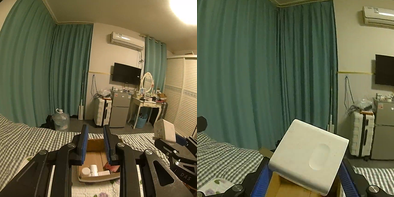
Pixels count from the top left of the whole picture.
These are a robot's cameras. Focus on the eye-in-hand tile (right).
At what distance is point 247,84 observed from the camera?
61.71 inches

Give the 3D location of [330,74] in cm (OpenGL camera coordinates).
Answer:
(51.6, 37.4, -211.4)

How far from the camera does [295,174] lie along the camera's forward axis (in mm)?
82

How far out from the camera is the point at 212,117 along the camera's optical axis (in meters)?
1.127

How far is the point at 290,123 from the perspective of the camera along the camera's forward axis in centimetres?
241.9

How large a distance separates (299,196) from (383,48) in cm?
210.8

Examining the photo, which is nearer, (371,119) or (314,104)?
(371,119)

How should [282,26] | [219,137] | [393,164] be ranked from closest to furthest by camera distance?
[219,137], [393,164], [282,26]

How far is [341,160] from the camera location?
0.094 meters

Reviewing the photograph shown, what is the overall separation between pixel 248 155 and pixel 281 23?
2183 millimetres

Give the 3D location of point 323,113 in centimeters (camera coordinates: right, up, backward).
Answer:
(43.5, -23.2, -221.9)

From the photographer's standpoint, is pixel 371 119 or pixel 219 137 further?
pixel 371 119

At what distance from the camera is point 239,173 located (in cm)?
50.5

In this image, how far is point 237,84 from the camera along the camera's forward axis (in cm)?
141.6

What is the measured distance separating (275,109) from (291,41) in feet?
3.771

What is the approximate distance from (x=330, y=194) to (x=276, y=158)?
421mm

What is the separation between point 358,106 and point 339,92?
406 mm

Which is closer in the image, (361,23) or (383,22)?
(383,22)

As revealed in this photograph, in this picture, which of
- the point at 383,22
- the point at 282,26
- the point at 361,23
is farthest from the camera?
the point at 282,26

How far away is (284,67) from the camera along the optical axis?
2284 millimetres

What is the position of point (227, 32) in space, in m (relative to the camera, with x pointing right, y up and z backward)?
(-0.687, 0.700, -1.229)

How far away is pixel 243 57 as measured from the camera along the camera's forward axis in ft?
4.882

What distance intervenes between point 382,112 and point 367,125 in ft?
0.800
